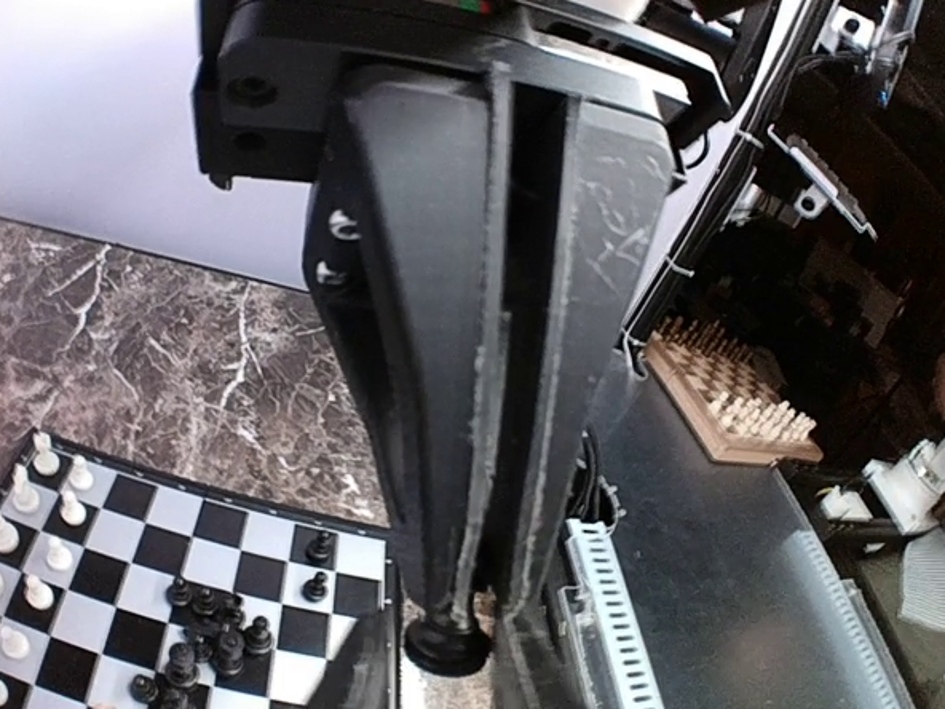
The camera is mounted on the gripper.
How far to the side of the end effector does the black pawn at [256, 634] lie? 9.8 cm left
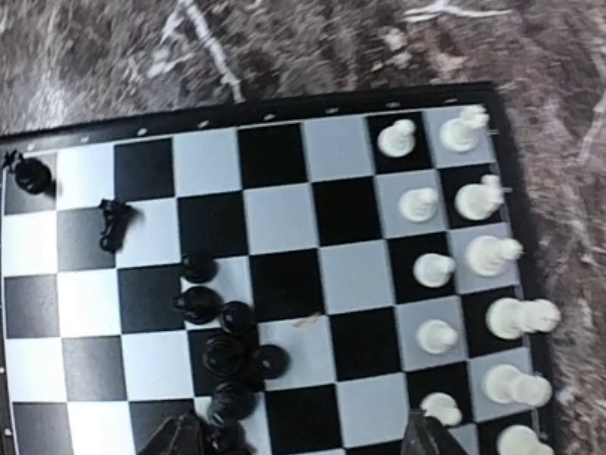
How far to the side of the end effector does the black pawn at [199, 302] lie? 4.6 cm left
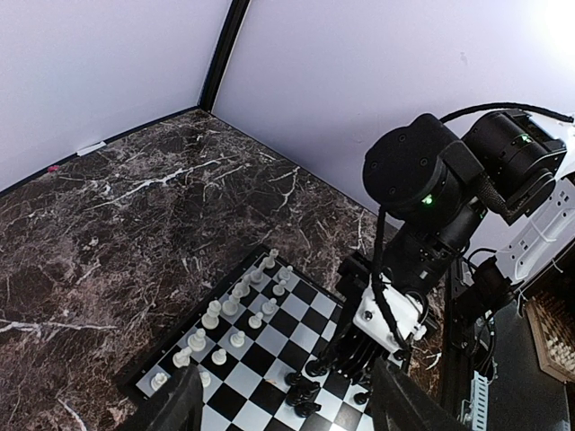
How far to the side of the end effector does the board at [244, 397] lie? 3.9 cm left
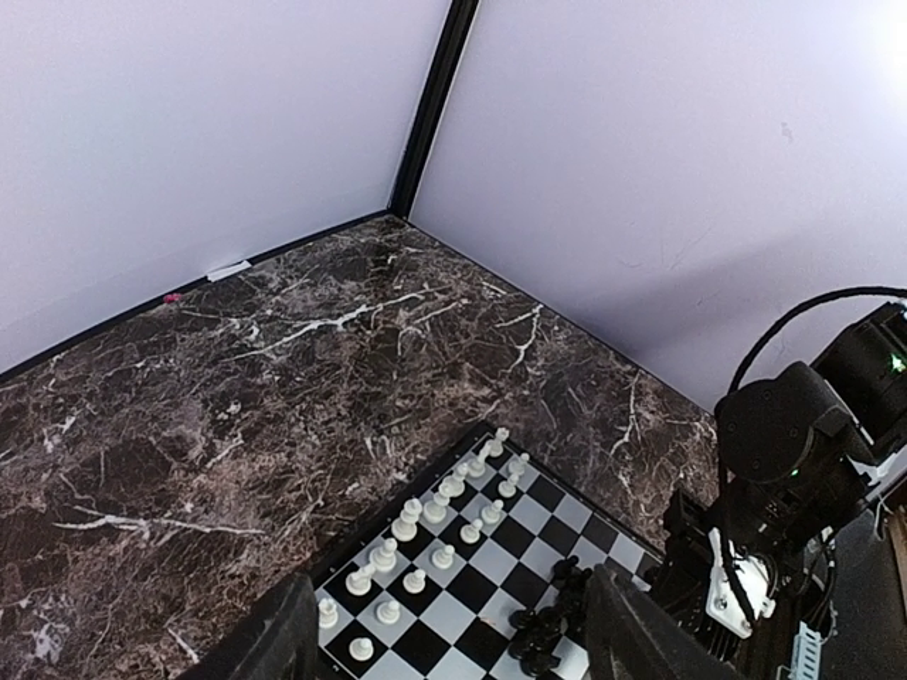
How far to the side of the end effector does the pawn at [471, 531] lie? 2.0 cm right
